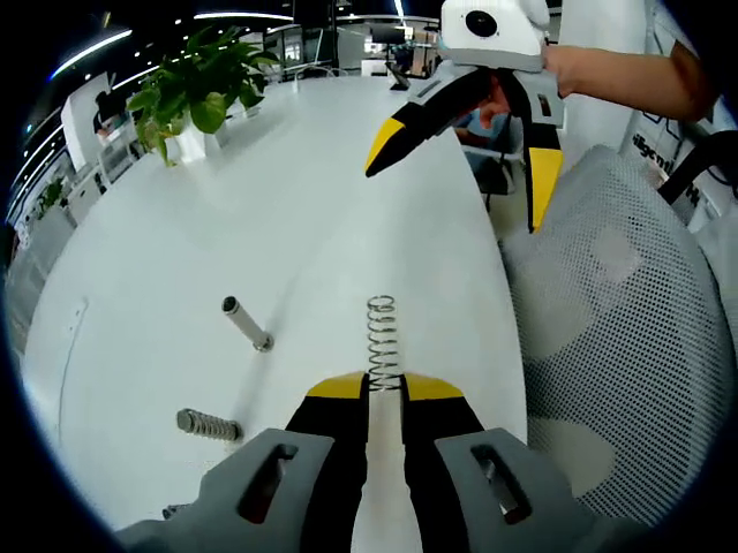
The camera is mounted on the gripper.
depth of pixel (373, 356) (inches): 6
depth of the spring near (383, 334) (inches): 7
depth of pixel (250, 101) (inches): 16
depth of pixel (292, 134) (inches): 17
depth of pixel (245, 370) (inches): 6
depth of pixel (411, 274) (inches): 8
